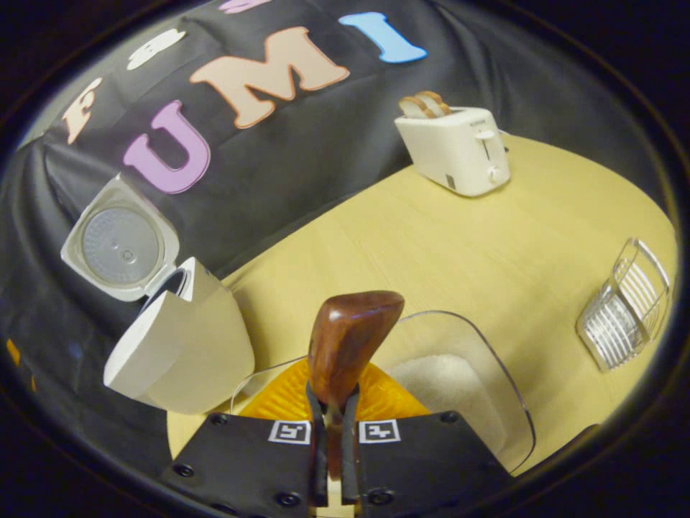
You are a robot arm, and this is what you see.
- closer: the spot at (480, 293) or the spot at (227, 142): The spot at (480, 293).
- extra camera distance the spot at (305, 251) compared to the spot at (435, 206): 0.108 m.
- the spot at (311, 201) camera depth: 0.706 m.
